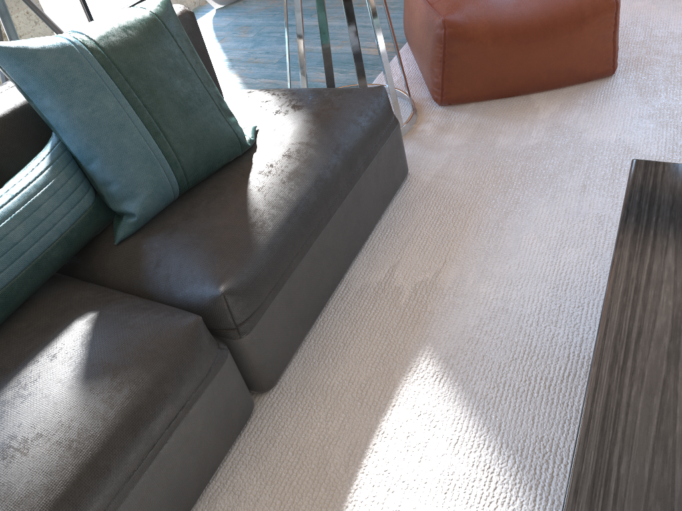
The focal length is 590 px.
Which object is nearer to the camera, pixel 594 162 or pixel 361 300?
pixel 361 300

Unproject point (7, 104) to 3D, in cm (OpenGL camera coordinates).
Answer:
(-80, 36, -142)

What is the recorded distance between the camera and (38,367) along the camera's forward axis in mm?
1151

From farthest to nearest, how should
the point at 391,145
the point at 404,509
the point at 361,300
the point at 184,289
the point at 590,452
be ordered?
the point at 391,145 > the point at 361,300 > the point at 184,289 > the point at 404,509 > the point at 590,452

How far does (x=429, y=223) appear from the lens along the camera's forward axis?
1.90 metres

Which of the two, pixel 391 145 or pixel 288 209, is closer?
pixel 288 209

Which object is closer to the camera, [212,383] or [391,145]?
[212,383]

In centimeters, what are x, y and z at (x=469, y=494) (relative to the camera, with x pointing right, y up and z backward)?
(27, -49, -122)

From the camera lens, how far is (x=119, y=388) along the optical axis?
1119mm

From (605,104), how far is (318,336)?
151cm

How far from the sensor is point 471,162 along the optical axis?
6.99ft

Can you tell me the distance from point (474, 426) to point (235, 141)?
944 millimetres

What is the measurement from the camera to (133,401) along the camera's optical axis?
3.66 ft

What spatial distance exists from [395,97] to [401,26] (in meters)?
1.14

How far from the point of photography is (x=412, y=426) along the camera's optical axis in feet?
4.44

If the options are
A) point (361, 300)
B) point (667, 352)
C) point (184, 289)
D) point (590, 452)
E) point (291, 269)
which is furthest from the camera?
point (361, 300)

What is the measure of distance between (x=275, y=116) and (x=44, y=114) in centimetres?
65

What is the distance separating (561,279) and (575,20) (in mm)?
1195

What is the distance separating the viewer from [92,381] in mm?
1119

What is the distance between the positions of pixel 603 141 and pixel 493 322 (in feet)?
3.14

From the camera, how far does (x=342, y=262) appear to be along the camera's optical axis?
5.69 feet

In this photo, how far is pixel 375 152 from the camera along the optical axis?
1839mm

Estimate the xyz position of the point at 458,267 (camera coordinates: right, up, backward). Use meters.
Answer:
(0.34, -0.04, -1.72)
